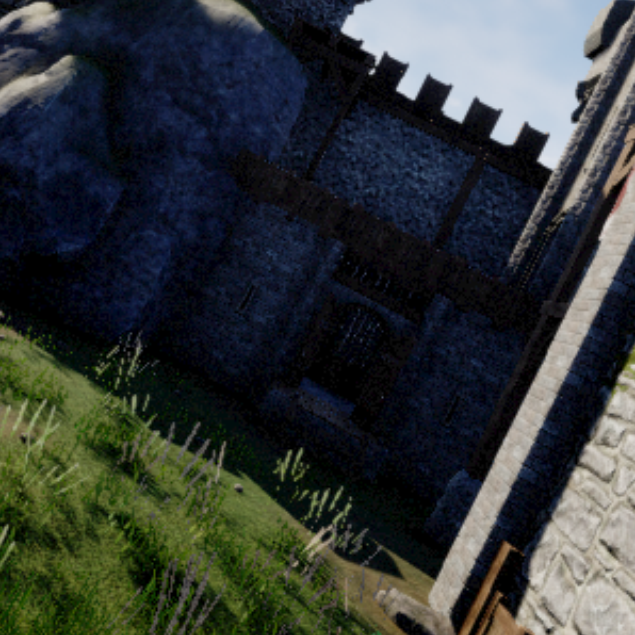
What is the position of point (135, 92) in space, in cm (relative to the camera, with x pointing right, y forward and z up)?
(-489, 1713, 602)

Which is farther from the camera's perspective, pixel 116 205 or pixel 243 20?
pixel 243 20

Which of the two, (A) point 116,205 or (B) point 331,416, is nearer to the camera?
(A) point 116,205

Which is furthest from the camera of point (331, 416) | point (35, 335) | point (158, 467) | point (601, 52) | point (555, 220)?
point (601, 52)

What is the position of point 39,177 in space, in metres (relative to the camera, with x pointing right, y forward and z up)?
(-6.38, 14.77, 3.20)

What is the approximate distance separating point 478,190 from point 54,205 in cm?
1596

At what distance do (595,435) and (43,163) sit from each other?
1222 cm

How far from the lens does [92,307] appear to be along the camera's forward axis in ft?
51.3

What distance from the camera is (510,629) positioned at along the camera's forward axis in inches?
379

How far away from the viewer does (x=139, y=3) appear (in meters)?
18.5

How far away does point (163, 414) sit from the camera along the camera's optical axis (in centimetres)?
1289

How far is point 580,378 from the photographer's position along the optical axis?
416 inches

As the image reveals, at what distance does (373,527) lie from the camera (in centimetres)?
1356

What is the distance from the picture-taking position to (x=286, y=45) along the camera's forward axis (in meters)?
20.0

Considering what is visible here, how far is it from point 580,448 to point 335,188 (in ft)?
53.7

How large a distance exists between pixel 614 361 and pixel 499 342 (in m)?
8.12

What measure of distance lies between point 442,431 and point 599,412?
8.59 m

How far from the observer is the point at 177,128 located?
17.2 meters

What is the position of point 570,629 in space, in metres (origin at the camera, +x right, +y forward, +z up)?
(2.82, 8.87, -3.44)

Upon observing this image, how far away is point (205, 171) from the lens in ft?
57.2

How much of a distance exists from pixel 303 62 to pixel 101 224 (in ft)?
31.6

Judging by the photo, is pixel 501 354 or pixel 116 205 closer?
pixel 116 205

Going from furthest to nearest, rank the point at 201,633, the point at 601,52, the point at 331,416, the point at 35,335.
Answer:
1. the point at 601,52
2. the point at 331,416
3. the point at 35,335
4. the point at 201,633
